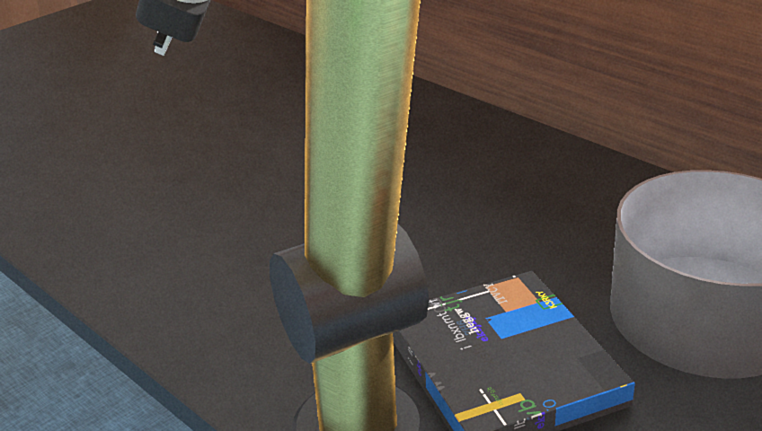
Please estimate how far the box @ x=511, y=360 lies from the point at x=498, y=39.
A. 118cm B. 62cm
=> B
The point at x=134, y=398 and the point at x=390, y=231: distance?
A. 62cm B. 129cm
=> B
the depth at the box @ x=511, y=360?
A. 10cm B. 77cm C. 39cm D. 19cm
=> B
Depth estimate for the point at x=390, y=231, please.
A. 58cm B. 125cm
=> A
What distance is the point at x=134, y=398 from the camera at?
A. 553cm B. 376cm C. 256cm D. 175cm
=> D
